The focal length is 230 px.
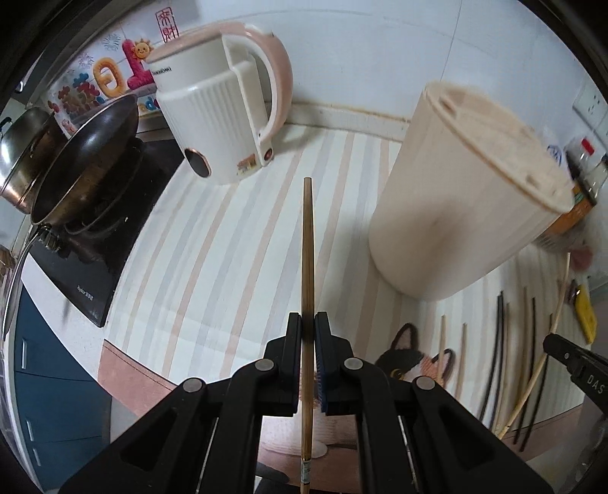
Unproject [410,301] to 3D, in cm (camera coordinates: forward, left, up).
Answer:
(26.6, -13.1, -5.2)

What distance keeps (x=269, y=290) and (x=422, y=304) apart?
0.19 meters

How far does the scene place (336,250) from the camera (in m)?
0.30

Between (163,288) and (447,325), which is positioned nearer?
(447,325)

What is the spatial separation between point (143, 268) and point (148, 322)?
8.6 centimetres

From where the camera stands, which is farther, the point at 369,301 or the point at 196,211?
the point at 196,211

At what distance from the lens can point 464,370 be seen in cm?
22.5

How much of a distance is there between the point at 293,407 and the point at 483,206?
0.475ft

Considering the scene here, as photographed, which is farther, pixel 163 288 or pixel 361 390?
pixel 163 288

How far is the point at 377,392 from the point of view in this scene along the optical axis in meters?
0.06

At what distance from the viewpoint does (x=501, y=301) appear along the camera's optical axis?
0.832 feet

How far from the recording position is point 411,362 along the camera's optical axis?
23.7 centimetres

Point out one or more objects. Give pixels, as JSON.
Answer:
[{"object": "bamboo chopstick", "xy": [307, 247]}]

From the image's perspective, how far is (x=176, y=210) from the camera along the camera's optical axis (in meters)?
0.33

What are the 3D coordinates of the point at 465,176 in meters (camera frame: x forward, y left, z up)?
(0.105, -0.093, 0.049)

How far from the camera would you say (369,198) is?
1.072 feet

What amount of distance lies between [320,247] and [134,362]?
31.3 centimetres

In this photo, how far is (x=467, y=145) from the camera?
0.09 metres
